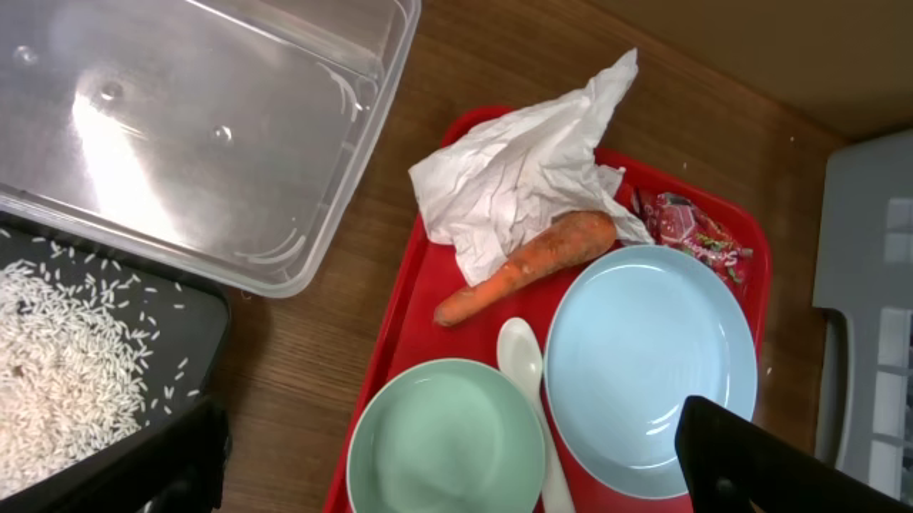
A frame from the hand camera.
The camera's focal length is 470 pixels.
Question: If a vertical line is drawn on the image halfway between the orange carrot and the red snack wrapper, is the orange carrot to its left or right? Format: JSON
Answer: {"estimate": "left"}

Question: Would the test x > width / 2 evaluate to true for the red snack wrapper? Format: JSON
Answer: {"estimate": "yes"}

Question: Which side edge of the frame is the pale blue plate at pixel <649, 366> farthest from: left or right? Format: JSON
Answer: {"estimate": "left"}

